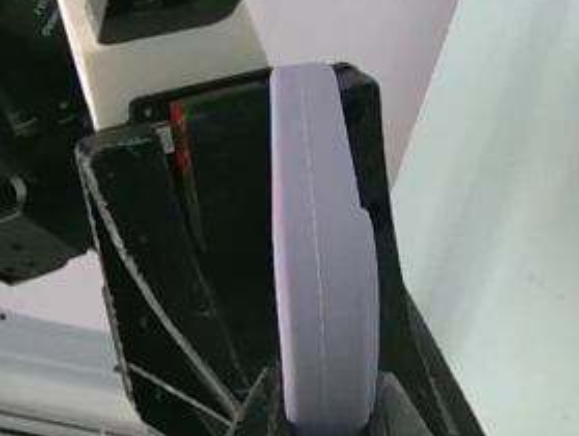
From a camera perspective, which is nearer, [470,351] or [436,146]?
[470,351]

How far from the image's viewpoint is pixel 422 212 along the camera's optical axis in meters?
0.714

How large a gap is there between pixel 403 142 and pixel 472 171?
0.232m

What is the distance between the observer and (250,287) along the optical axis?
0.814 feet

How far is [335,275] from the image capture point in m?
0.108

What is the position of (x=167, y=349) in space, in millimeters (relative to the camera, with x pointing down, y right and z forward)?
(41, -38, 254)

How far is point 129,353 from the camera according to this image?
256mm

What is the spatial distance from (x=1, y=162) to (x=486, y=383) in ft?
1.031

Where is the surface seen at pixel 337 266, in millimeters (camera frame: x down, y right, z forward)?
(7, 6, 108)

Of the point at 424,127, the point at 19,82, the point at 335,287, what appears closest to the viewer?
the point at 335,287

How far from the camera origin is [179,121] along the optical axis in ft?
0.787

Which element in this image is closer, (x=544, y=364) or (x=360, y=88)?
(x=360, y=88)

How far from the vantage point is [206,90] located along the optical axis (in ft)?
0.815

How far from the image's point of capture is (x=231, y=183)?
248 mm

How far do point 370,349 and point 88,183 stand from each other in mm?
139

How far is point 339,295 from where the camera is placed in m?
0.108

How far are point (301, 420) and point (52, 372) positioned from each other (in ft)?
1.565

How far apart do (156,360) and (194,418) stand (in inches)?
0.97

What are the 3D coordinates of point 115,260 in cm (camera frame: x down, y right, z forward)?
(1.3, -5.1, 24.3)

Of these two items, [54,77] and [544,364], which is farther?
[544,364]

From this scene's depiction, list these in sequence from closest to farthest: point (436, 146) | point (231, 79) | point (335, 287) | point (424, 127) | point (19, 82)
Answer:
point (335, 287), point (231, 79), point (19, 82), point (436, 146), point (424, 127)

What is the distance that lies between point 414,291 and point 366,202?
438 millimetres

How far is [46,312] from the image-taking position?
0.879 meters
